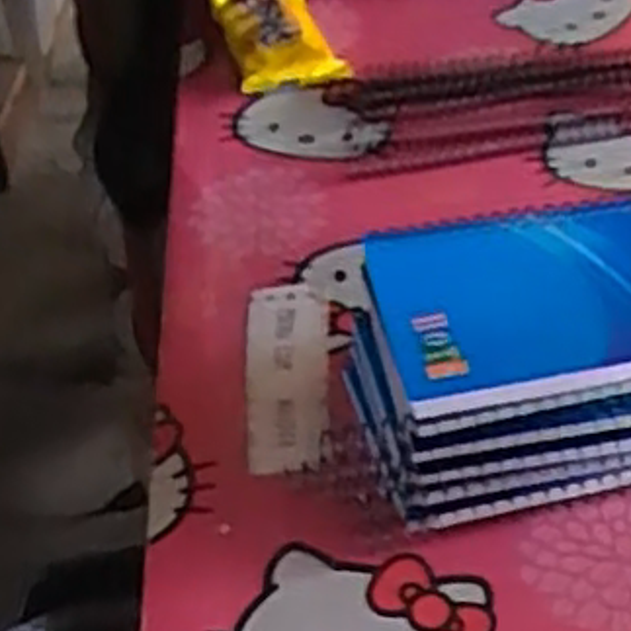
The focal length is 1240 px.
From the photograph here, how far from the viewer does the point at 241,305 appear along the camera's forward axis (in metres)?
0.521

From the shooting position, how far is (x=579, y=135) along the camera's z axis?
1.957 ft

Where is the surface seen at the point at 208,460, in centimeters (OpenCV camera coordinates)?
(-3.9, 5.3, 45.1)

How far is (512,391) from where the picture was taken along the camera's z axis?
374 millimetres

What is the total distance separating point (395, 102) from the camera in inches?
24.76

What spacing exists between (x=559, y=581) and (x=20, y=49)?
1928 millimetres

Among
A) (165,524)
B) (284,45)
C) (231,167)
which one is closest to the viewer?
(165,524)

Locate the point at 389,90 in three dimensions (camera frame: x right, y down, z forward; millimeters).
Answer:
(37, -111, 628)

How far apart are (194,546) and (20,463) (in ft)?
4.610

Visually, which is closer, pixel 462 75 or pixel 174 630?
pixel 174 630

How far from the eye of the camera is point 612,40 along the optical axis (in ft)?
2.121

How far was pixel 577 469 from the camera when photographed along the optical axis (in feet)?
1.314

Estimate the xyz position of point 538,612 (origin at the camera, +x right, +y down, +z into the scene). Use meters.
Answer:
(0.071, 0.095, 0.387)

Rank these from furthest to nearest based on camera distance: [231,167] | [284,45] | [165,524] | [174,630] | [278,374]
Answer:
[284,45] > [231,167] > [278,374] > [165,524] > [174,630]

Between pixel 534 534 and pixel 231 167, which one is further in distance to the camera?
pixel 231 167

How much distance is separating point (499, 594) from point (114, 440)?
131.9cm

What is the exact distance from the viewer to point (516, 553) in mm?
407

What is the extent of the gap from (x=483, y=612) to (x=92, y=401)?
1.382 meters

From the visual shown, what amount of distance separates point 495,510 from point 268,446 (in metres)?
0.089

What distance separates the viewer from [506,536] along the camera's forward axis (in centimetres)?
41.0

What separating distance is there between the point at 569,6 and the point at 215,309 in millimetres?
295

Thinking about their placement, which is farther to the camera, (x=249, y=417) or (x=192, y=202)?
(x=192, y=202)

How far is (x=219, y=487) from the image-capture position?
0.439 meters
